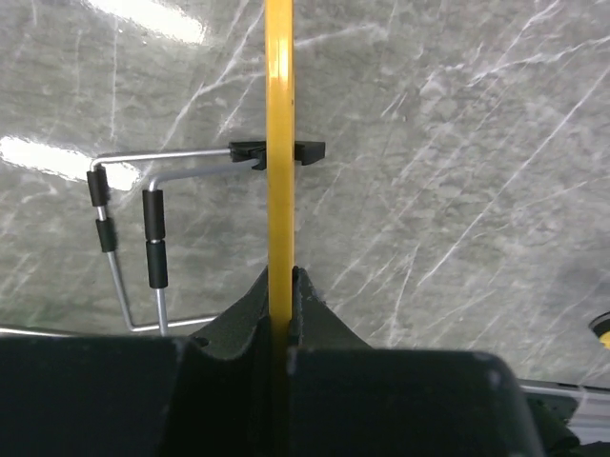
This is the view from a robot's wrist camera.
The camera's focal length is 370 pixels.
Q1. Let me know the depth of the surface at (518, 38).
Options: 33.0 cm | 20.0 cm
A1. 33.0 cm

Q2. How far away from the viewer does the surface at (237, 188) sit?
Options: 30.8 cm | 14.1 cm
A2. 30.8 cm

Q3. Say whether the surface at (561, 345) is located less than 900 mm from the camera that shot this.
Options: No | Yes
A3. Yes

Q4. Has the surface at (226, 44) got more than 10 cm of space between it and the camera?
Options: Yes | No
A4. Yes

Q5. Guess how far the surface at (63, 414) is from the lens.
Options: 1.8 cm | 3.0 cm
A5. 3.0 cm

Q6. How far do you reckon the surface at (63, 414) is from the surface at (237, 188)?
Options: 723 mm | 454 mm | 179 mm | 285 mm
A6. 285 mm

